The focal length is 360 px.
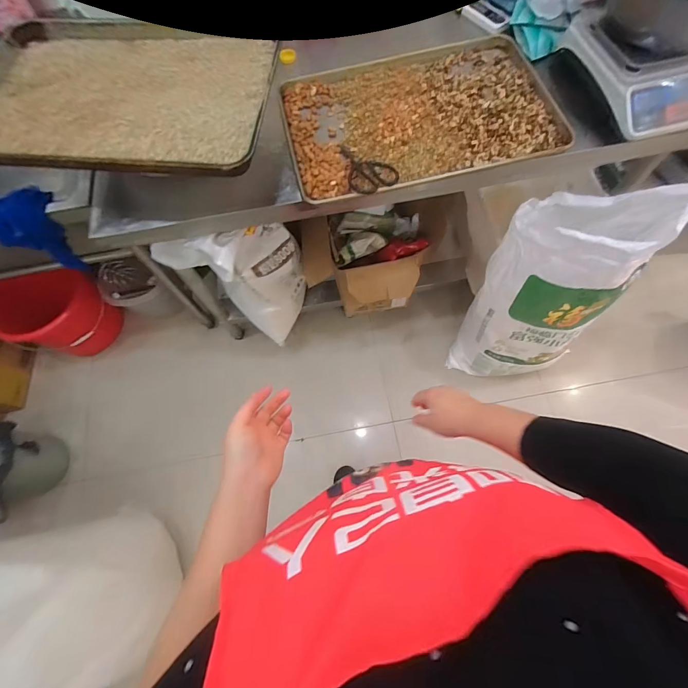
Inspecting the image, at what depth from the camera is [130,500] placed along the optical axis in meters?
1.334

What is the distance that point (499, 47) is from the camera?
897 millimetres

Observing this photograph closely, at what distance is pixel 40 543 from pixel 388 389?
110.1 centimetres

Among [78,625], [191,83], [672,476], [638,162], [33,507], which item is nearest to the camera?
[672,476]

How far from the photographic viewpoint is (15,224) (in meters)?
0.792

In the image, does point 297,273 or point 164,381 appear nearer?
point 297,273

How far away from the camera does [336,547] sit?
238mm

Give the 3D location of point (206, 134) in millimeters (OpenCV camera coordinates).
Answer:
(-255, -387, 666)

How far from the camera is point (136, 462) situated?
54.32 inches

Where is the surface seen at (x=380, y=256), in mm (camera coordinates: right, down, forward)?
(113, -274, 1121)

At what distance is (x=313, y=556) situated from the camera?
237 millimetres

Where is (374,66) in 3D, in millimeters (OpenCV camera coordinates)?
(78, -704, 913)

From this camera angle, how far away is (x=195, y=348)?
151.7 centimetres

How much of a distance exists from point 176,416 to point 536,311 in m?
1.330

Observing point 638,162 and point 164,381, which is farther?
point 164,381

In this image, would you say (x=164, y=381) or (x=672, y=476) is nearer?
(x=672, y=476)

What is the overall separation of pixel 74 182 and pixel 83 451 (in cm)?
100.9

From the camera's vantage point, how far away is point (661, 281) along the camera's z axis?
162.7 cm

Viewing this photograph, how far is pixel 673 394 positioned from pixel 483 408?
1.458 m

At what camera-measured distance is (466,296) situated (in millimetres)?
1480

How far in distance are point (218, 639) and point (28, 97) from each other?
992 mm

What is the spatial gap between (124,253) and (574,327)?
1.284 metres

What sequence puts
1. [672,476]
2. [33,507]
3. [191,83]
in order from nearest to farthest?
[672,476], [191,83], [33,507]
